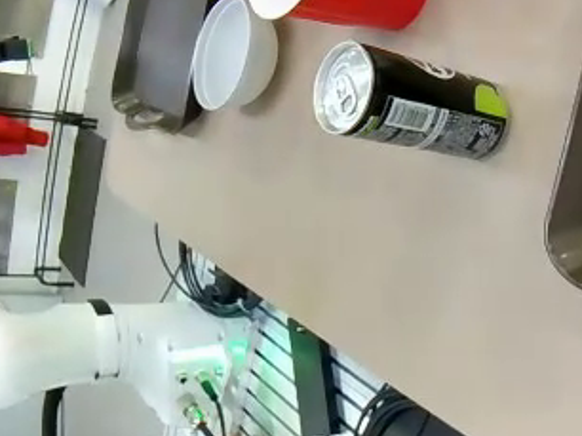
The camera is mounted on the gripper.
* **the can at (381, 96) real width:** 0.049 meters
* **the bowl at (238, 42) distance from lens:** 0.634 meters
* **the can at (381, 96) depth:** 0.354 meters
